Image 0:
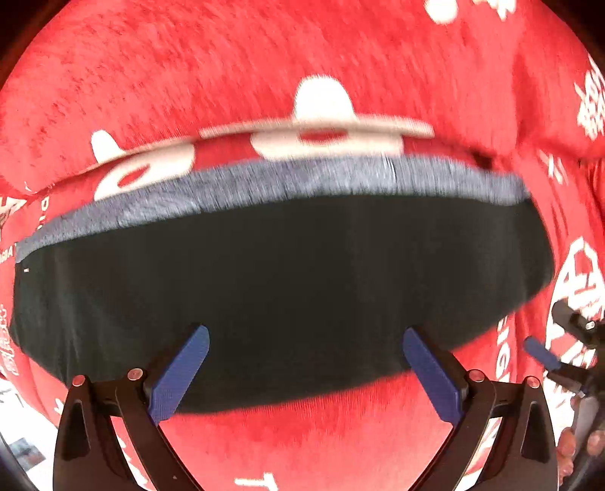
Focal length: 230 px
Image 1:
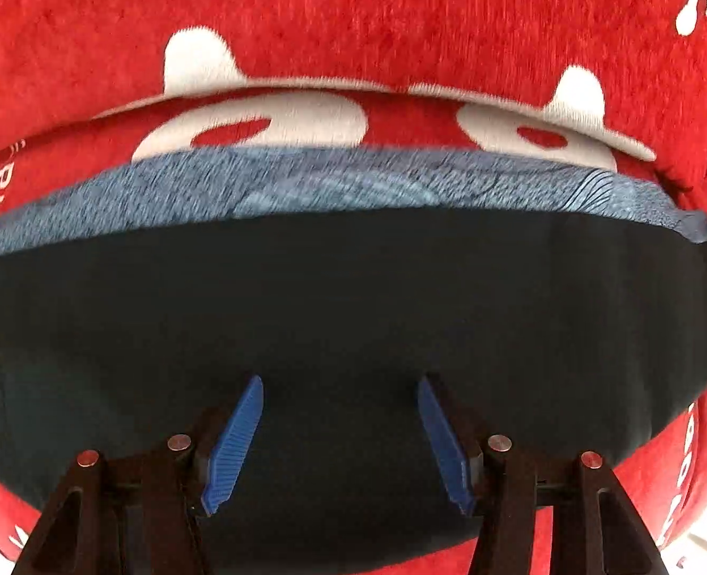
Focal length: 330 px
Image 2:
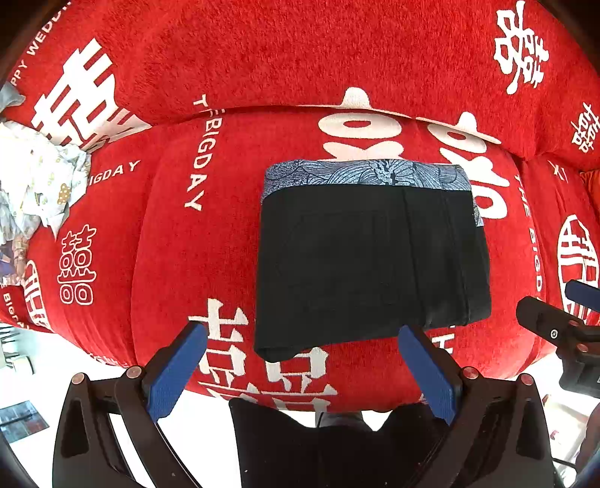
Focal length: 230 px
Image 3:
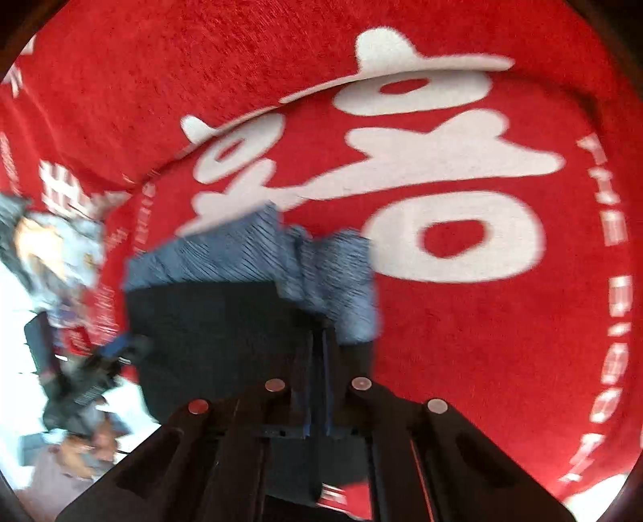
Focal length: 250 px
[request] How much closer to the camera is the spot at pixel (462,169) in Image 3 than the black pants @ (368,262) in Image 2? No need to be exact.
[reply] 9 cm.
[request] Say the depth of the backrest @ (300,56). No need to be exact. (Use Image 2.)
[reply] 23 cm.
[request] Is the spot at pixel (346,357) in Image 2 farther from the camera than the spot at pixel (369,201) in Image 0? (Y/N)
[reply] Y.
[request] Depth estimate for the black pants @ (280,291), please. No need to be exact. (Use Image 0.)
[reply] 20 cm.
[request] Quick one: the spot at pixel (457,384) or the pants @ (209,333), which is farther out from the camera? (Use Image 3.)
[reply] The pants @ (209,333).
